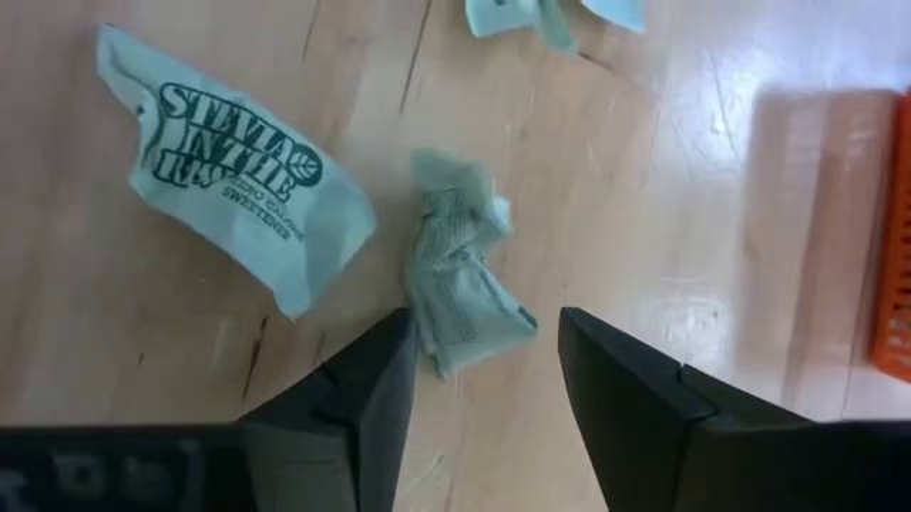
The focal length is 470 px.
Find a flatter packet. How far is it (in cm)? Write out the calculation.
Position in the image: (237, 157)
Opposite edges: (168, 214), (257, 104)
Apparent size = √((257 − 168)² + (214 − 104)²) = 141 px
True size ≈ 2.5 cm
Depth = focal length × true size ÷ apparent size = 470 × 2.5 ÷ 141 = 8.3 cm
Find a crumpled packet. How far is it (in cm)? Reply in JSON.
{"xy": [459, 285], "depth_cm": 10.5}
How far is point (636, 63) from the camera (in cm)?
13.4
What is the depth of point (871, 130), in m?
0.189
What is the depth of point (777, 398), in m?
0.166
